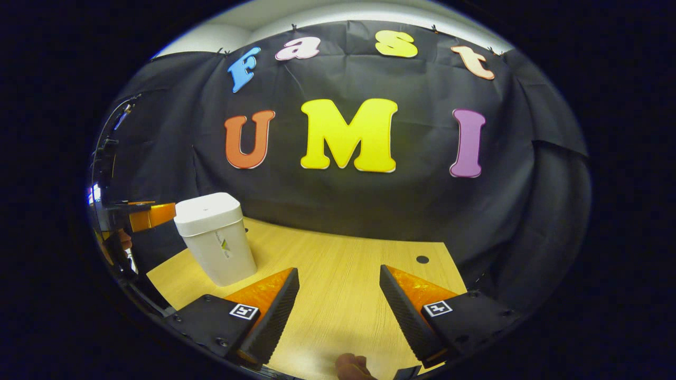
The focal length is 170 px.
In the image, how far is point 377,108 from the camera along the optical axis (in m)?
0.52

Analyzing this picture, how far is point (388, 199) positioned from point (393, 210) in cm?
5.1

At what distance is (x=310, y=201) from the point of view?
65.7 centimetres

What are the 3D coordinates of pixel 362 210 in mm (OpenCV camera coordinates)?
(86, 65, 627)

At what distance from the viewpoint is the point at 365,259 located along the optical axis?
0.55 metres

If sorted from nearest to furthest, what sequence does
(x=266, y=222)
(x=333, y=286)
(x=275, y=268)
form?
1. (x=333, y=286)
2. (x=275, y=268)
3. (x=266, y=222)

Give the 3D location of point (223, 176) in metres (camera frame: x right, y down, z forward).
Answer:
(-0.596, -0.108, 0.724)

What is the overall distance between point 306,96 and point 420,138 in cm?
47.6

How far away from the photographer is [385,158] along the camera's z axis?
1.820 feet

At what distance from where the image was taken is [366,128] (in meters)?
0.54

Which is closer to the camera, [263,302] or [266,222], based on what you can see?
[263,302]

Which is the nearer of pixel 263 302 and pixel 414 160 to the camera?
pixel 263 302

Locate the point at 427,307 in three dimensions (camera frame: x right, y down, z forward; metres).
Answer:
(0.050, 0.072, 0.066)

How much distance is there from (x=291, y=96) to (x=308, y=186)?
1.452 feet

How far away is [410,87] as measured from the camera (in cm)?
48.0

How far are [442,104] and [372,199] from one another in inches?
20.02

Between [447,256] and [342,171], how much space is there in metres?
0.56

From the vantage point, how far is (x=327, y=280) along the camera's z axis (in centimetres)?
45.4

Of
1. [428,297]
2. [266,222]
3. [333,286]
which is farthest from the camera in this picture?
[266,222]

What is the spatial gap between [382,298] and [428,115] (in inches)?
27.32

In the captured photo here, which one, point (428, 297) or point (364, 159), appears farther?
point (364, 159)

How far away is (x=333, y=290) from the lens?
0.41m

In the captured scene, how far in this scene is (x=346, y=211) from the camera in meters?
0.64
